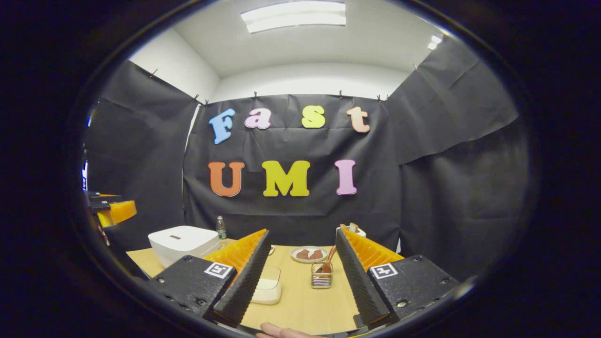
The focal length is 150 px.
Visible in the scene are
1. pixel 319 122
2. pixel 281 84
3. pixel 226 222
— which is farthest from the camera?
pixel 281 84

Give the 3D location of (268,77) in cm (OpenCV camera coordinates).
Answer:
(-47.7, -150.6, 170.3)

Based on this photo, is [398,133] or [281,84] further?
[281,84]

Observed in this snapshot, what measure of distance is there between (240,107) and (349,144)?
1.051m

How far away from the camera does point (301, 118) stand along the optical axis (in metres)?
1.288

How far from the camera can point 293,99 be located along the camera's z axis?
1.336 metres

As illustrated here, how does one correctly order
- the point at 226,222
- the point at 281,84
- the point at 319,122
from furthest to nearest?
the point at 281,84 > the point at 319,122 > the point at 226,222

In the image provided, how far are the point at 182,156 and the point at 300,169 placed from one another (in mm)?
1010

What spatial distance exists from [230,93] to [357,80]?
1761mm

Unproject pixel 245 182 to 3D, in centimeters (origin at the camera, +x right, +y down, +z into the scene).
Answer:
(-43.6, 9.8, 110.3)

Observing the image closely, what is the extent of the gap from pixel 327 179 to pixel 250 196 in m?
0.610

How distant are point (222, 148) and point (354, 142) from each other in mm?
1097

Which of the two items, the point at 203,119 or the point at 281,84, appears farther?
the point at 281,84

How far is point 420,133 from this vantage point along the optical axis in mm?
825

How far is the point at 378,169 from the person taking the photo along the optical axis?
1131 millimetres

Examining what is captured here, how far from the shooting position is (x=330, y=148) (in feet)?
3.887

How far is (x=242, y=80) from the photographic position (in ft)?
5.666

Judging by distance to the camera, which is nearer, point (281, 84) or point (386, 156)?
point (386, 156)

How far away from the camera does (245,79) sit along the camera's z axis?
172.7 cm

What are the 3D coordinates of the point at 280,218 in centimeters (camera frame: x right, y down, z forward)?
(-16.8, 40.4, 109.3)

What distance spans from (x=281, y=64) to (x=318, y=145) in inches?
74.63

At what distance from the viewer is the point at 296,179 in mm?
1154

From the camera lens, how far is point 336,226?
41.59 inches
